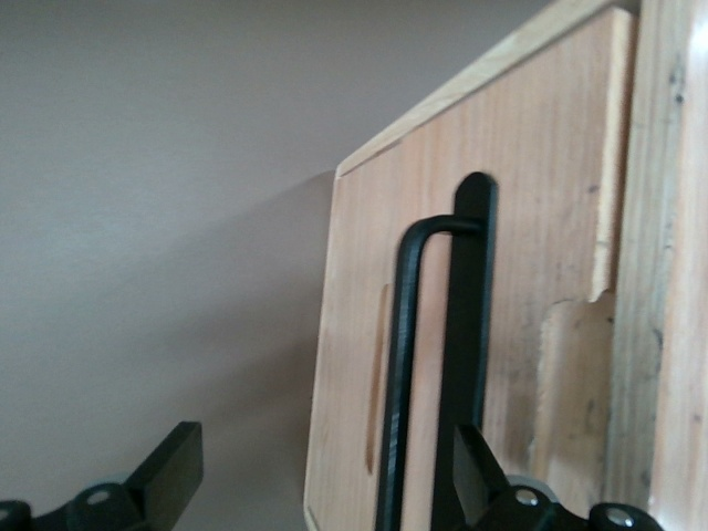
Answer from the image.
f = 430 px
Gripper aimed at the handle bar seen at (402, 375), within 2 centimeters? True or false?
False
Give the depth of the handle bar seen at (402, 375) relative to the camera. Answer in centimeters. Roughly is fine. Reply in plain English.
That's 17 centimeters.
